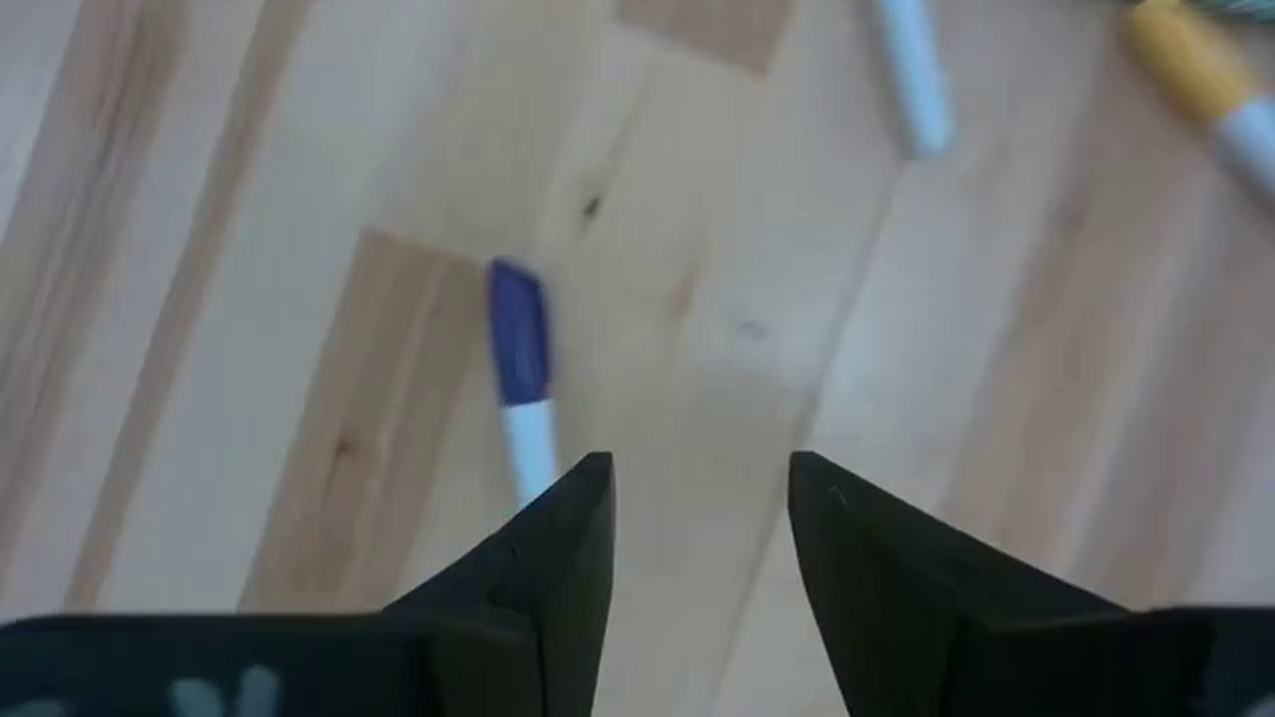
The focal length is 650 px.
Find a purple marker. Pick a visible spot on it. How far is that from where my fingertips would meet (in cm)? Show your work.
Where the fingertips would meet: pixel (702, 471), depth ≈ 10.9 cm
Purple marker: pixel (520, 375), depth ≈ 16.5 cm
Forward = object depth − fingertip depth = 16.5 − 10.9 = 5.6 cm
Right of the fingertips ≈ -4.1 cm
Down from the fingertips ≈ -1.5 cm
Distance = √(forward² + right² + down²) = √(5.6² + (-4.1)² + (-1.5)²) = 7.1 cm
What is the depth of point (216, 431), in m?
0.17
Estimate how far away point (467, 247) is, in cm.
17.4
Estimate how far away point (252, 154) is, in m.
0.17
